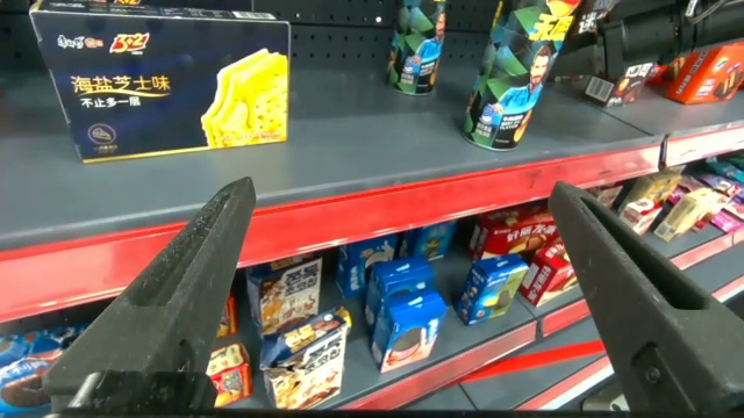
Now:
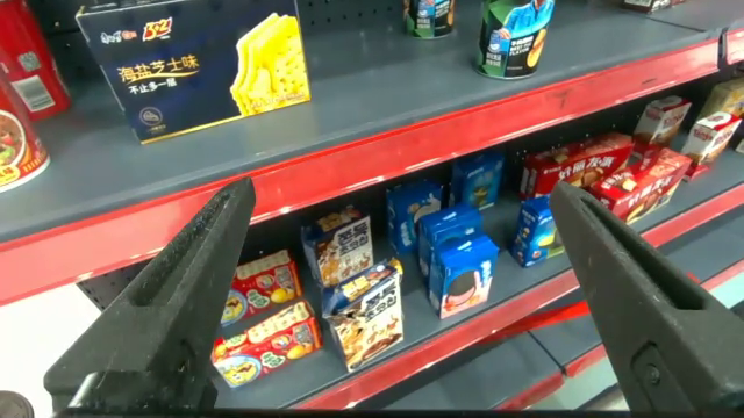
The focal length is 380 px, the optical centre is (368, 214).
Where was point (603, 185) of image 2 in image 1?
[547, 253]
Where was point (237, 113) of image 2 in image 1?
[204, 143]
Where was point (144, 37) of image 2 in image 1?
[112, 49]
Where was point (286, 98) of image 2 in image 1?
[261, 135]
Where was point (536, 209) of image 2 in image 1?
[485, 270]
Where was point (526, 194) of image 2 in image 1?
[474, 250]
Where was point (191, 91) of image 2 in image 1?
[156, 113]
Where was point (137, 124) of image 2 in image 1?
[83, 141]
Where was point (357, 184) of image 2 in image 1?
[324, 243]
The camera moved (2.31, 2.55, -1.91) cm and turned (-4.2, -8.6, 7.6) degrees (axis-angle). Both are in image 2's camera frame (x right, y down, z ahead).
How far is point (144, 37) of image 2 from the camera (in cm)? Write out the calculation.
Same point in image 1: (112, 49)
Lens distortion: small
Without the rotation = (112, 49) rotated by (4.2, 8.6, -7.6) degrees = (162, 61)
Shift in y = 61 - 37 = 24 px
Pixels from centre = 61 - 214 = -153 px
Depth = (focal length * move down - pixels from centre * move ahead) / shift = (380 * 2.55 - (-153) * (-1.91)) / 24 = (969 - 292.23) / 24 = 676.77 / 24 = 28.2 cm
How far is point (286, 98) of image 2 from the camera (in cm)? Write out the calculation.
Same point in image 1: (261, 135)
Lens distortion: small
Without the rotation = (261, 135) rotated by (4.2, 8.6, -7.6) degrees = (308, 120)
Shift in x = 308 - 286 = 22 px
Pixels from centre = 308 - 368 = -60 px
Depth = (focal length * move right - pixels from centre * move ahead) / shift = (380 * 2.31 - (-60) * (-1.91)) / 22 = (877.8 - 114.6) / 22 = 763.2 / 22 = 34.7 cm
